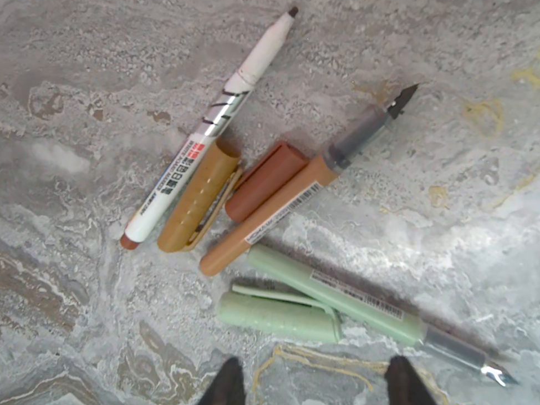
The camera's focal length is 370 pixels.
Trimming the image upward from its lower edge, which of the tan pen cap located at [198, 201] or the uncapped sage pen located at [342, 297] is the last to be trimmed off? Answer in JSON.
=> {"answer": "the tan pen cap"}
To grab the uncapped sage pen located at [342, 297] from the side while staying clear of the tan pen cap located at [198, 201], approach from its right or left side, camera's view? Answer in JSON.
=> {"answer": "right"}
Put a dot at the midpoint of the uncapped sage pen located at [342, 297] and the tan pen cap located at [198, 201]: is the tan pen cap located at [198, 201] to the dot's left or right? Answer in JSON.
=> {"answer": "left"}
